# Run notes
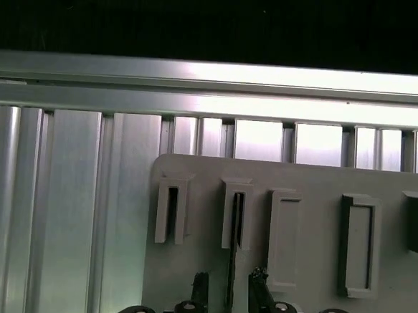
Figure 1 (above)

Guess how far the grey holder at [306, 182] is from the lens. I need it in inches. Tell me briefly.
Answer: Around 7.0 inches.
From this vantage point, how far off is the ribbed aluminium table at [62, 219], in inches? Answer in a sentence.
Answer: The ribbed aluminium table at [62, 219] sits about 7.1 inches away.
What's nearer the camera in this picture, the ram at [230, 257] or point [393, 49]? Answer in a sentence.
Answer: The ram at [230, 257] is closest.
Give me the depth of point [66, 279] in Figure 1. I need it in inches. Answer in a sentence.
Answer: The camera is 7.0 inches from point [66, 279] in Figure 1.
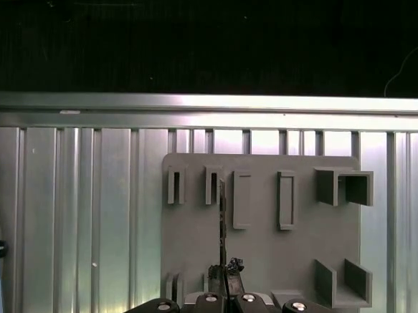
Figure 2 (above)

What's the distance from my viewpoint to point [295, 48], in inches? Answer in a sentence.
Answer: It's 43.7 inches away.
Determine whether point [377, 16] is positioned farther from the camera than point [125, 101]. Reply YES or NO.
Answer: YES
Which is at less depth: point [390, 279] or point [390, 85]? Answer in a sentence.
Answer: Pretty sure it's point [390, 279].
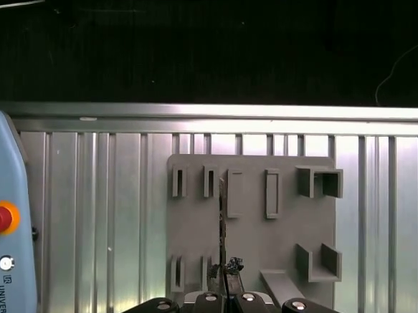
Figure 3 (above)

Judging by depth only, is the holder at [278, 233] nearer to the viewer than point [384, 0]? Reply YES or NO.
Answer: YES
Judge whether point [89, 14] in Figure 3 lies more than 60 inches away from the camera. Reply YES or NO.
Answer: NO
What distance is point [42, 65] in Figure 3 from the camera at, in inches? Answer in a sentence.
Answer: It's 44.3 inches away.
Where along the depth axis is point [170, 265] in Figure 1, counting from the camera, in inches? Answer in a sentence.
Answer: The camera is 6.9 inches from point [170, 265] in Figure 1.
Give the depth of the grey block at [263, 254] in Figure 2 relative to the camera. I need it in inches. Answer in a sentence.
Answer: It's about 11.6 inches away.
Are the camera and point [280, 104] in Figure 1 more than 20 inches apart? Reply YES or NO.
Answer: NO
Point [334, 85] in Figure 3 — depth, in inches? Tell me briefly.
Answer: Roughly 46.2 inches.
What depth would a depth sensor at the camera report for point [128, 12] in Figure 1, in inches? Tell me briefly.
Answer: 38.0 inches, roughly.
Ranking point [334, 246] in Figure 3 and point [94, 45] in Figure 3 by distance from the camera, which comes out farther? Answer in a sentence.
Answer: The farther one is point [94, 45] in Figure 3.
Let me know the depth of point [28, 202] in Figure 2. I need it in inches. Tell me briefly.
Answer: Maybe 11.6 inches.
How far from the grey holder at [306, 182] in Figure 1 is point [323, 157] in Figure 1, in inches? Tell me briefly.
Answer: Estimated: 0.8 inches.
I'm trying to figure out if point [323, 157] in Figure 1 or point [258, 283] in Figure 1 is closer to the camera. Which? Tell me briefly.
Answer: Closer: point [258, 283] in Figure 1
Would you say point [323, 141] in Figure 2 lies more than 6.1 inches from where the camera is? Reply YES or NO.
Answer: YES
